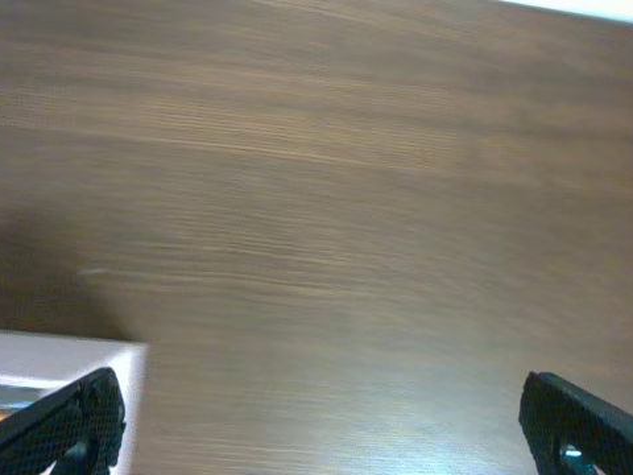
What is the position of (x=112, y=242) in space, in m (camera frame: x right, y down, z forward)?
(-0.139, 0.003, 0.294)

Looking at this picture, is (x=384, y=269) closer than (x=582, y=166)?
Yes

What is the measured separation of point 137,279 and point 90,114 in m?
0.12

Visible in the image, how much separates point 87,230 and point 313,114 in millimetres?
177

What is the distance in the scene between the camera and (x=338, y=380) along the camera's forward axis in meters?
0.30

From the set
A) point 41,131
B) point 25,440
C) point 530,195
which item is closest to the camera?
point 25,440

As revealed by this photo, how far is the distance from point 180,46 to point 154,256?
0.15 meters

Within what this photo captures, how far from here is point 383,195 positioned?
12.42 inches

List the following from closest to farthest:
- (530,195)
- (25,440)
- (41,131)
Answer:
(25,440) < (41,131) < (530,195)

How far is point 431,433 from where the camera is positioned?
0.997 feet

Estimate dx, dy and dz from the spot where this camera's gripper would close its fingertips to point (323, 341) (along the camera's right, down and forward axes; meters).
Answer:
(0.003, 0.039, 0.207)

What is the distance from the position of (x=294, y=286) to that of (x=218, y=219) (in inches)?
2.82

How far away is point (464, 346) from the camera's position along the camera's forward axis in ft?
1.02

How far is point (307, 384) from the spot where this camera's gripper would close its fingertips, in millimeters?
215

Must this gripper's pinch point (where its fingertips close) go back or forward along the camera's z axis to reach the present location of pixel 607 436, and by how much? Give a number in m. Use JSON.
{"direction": "back", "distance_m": 0.027}

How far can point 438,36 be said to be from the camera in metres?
0.33

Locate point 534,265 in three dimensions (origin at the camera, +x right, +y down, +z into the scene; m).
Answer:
(0.167, 0.022, 0.323)

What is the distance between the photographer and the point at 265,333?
0.30 m

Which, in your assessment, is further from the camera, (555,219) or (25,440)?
(555,219)

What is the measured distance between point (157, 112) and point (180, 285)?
12.3cm

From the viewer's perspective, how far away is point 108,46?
30.6 cm

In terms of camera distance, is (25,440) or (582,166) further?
(582,166)

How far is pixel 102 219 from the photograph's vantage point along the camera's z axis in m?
0.29

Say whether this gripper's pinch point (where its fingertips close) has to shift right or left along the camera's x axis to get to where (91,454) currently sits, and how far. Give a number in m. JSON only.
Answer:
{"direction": "left", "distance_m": 0.046}

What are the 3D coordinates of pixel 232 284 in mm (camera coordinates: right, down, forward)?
(-58, 33, 300)

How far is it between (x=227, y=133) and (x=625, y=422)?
28.6cm

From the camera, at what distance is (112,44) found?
1.004ft
